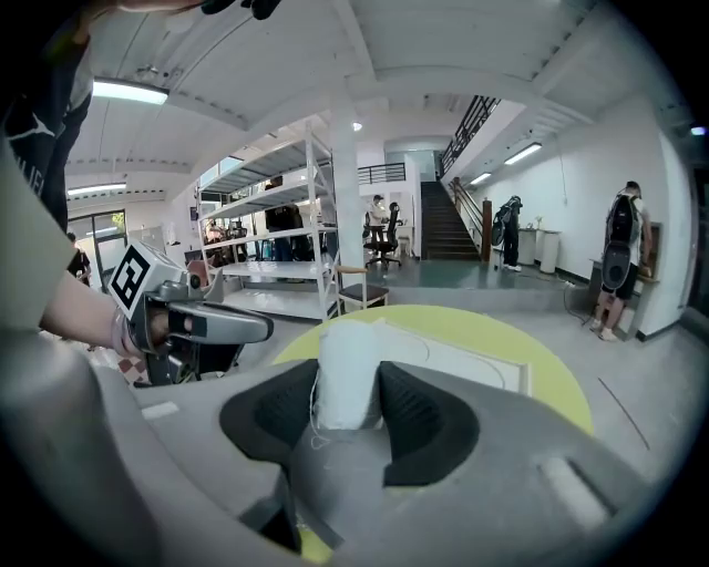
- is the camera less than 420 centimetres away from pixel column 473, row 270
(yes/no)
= yes
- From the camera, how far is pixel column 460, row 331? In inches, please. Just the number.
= 14.8
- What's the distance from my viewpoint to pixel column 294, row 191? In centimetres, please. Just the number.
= 151.4
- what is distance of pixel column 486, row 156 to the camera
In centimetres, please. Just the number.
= 262.6
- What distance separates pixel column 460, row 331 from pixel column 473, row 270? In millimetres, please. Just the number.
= 2665
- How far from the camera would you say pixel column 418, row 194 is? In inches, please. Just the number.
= 120.6
